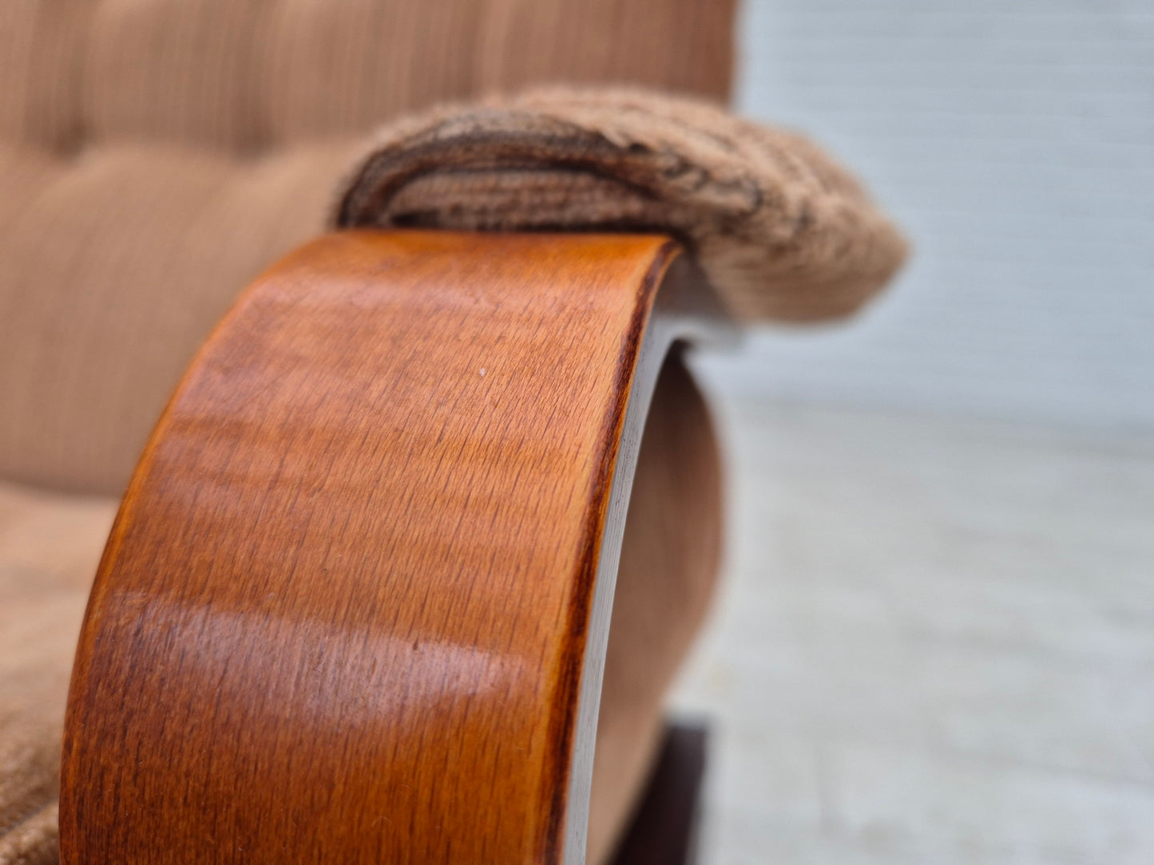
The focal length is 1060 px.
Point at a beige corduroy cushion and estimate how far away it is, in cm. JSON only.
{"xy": [643, 184], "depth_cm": 19.1}
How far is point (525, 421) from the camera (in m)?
0.152
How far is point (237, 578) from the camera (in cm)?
14.9
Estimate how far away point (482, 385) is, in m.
0.158
